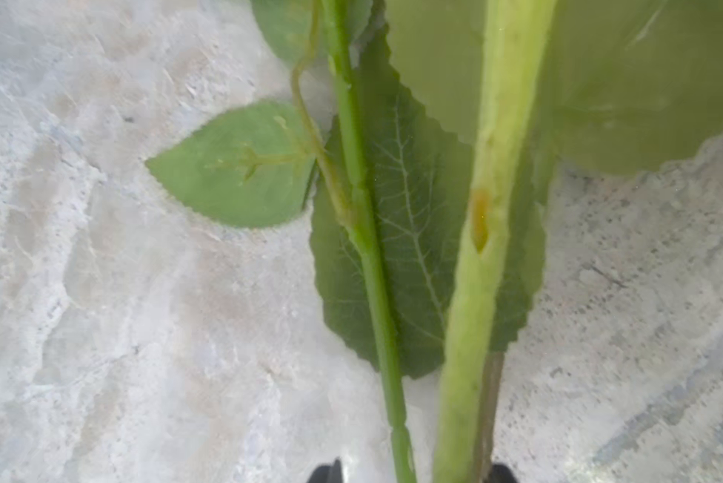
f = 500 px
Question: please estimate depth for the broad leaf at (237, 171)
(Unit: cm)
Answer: 14.0 centimetres.

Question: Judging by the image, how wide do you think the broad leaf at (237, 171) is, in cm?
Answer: 4.0 centimetres.

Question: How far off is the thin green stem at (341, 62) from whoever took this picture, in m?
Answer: 0.124 metres.

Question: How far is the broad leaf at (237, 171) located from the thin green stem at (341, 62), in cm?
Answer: 4.3 centimetres.

